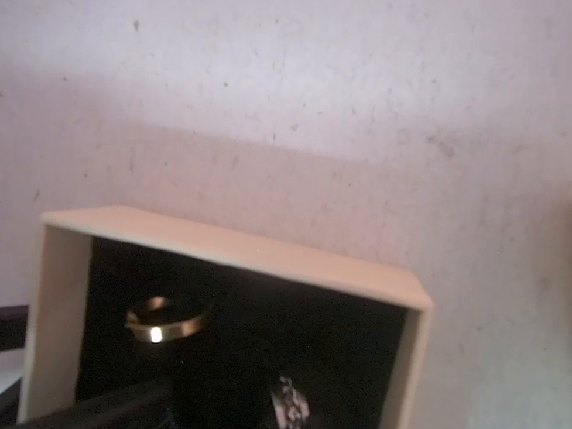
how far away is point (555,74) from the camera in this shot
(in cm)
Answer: 9.9 centimetres
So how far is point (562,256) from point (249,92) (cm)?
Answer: 9.4 centimetres
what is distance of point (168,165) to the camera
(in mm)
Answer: 119 millimetres
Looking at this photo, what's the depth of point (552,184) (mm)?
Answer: 100 millimetres
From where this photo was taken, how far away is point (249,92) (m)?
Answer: 0.113 metres
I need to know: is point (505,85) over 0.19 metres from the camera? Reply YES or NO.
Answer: NO
